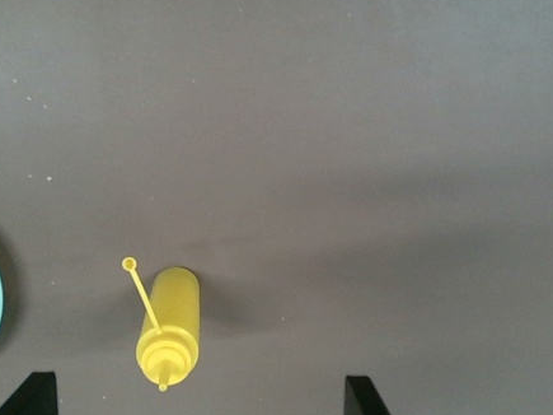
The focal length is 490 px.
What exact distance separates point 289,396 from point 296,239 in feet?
0.592

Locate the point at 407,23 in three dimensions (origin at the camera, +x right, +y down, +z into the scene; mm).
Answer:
(125, -176, 481)

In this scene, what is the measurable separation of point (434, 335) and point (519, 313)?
99mm

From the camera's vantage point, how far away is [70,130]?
1.493ft

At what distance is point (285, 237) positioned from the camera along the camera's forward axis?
50.6cm

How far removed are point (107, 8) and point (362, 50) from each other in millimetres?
243

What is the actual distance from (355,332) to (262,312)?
105 mm

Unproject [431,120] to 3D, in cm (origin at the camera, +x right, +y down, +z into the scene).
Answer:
(15.4, -8.7, 50.4)

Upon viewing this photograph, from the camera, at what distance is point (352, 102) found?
488 mm

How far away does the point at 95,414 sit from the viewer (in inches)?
20.48

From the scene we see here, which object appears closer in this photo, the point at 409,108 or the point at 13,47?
the point at 13,47

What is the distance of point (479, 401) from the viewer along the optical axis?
22.92 inches

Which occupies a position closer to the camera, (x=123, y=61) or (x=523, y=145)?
(x=123, y=61)

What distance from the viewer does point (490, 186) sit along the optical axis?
1.732 ft

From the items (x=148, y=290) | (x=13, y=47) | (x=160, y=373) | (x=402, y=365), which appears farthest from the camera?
(x=402, y=365)

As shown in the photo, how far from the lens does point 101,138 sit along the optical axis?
0.461 m

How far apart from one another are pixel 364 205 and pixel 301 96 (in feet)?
0.420

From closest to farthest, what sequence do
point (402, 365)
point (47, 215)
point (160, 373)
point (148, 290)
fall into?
point (160, 373) → point (47, 215) → point (148, 290) → point (402, 365)

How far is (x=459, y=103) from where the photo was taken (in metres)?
0.504

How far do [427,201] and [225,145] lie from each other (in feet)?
0.711

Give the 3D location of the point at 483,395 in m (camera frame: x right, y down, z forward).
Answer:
(0.237, 0.215, 0.581)

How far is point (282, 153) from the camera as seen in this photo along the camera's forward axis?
19.20 inches

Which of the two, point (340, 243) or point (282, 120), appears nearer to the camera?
point (282, 120)
